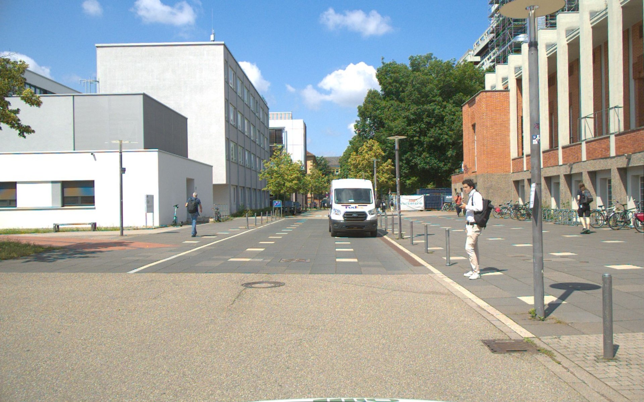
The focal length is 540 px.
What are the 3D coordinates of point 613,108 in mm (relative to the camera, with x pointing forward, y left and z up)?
(25520, -13480, 4009)

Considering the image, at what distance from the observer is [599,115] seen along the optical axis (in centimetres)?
3198

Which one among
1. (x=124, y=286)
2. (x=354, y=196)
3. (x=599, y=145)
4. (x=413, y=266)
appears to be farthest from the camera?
(x=599, y=145)

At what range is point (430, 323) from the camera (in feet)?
22.1

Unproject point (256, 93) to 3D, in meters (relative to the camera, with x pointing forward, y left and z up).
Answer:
(74.00, 9.66, 13.64)

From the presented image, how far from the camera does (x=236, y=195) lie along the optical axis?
57937 millimetres

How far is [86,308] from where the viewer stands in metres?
7.68

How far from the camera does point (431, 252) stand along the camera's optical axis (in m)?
15.5

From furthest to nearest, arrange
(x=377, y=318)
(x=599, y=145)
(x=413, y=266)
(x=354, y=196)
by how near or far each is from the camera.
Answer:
(x=599, y=145) > (x=354, y=196) > (x=413, y=266) > (x=377, y=318)

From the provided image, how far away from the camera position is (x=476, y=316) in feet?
23.1

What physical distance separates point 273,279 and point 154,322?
385 cm

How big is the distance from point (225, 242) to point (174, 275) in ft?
29.8

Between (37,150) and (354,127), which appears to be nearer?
(37,150)

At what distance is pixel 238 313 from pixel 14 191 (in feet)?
102

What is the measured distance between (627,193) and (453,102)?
4691cm

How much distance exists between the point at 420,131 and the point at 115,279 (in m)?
63.2

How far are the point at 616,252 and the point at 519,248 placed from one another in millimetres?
2753

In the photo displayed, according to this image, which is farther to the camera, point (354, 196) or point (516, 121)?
point (516, 121)

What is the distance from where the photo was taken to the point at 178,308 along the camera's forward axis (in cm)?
762

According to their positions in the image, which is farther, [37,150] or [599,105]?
[37,150]

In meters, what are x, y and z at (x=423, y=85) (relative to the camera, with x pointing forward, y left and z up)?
(69.45, -12.40, 13.77)

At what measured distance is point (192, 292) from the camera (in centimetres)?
892

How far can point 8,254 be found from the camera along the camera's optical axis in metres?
14.5
